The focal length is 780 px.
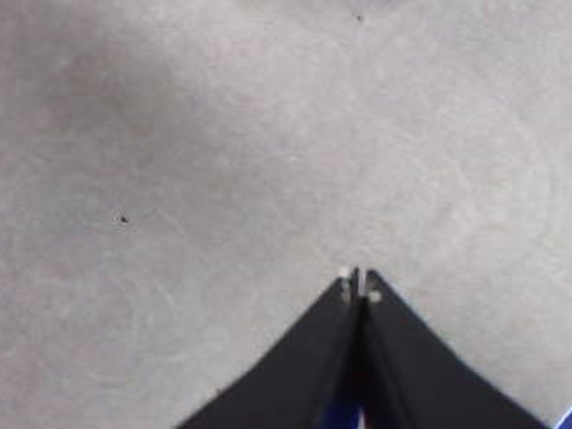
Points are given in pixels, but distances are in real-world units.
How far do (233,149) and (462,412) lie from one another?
39.8 cm

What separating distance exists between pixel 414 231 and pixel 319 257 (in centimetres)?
5.9

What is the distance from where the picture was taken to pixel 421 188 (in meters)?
0.473

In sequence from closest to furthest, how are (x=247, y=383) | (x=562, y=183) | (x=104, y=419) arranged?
(x=247, y=383) → (x=104, y=419) → (x=562, y=183)

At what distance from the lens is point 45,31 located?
49.1cm

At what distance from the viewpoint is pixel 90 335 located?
17.74 inches

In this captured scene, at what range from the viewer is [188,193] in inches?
18.47

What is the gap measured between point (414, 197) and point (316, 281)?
7.9cm

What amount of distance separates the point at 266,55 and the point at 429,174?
5.02 inches

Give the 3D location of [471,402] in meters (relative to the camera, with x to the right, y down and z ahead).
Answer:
(0.021, 0.021, 0.088)

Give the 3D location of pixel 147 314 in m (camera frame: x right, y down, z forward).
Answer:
(-0.076, 0.055, 0.453)

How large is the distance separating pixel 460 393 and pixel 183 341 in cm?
37.1

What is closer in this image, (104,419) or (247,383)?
(247,383)

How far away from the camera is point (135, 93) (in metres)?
0.483

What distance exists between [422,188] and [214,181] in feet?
0.413

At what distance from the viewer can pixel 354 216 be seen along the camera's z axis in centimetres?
46.8

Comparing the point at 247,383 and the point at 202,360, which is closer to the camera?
the point at 247,383

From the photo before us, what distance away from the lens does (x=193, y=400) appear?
0.444m

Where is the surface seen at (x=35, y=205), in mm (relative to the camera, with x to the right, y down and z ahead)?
(-142, -6, 466)

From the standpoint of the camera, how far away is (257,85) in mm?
486

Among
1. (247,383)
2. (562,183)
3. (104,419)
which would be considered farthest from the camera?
(562,183)

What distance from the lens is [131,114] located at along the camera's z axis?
0.480m
